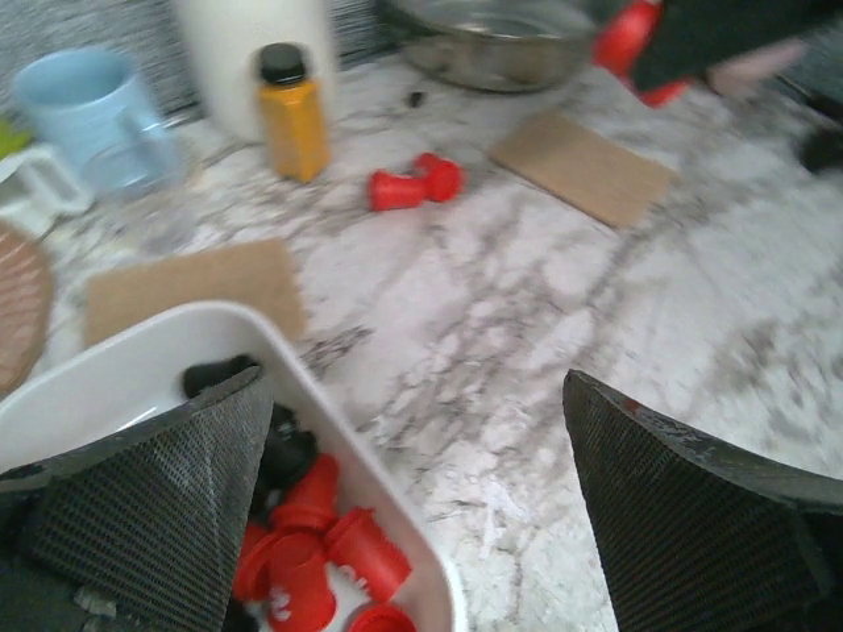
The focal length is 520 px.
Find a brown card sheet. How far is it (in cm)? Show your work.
Location: (589, 171)
Opposite edges: (512, 133), (651, 203)
Apparent size = sqrt((651 - 512)^2 + (203 - 133)^2) = 156 px
Real size ≈ 14.8 cm
Depth = focal length * real size / apparent size = 520 * 14.8 / 156 = 49.3 cm
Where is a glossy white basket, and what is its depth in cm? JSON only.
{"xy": [121, 382], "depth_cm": 30.2}
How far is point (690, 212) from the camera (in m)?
0.456
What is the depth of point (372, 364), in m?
0.357
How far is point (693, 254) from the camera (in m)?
0.426
